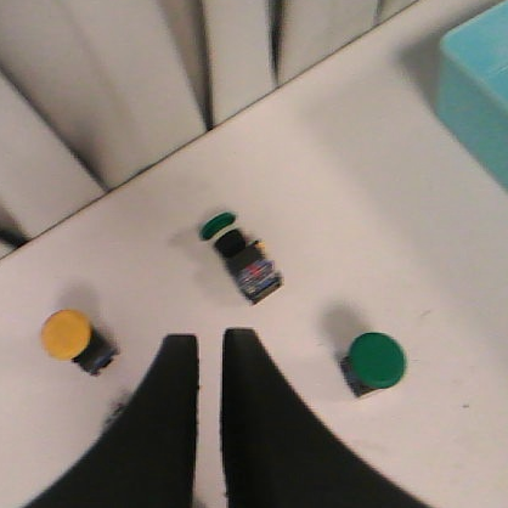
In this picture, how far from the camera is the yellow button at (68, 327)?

about 0.453 metres

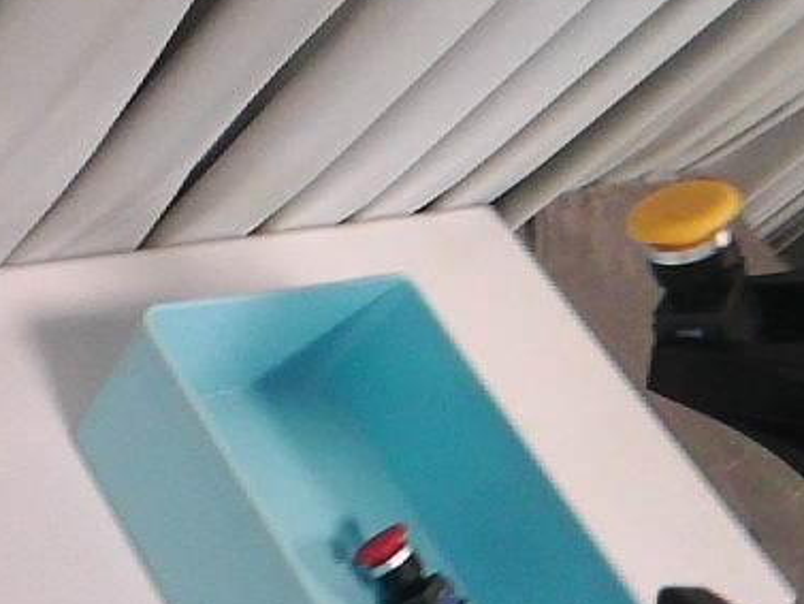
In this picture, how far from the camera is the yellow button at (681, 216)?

about 0.372 metres

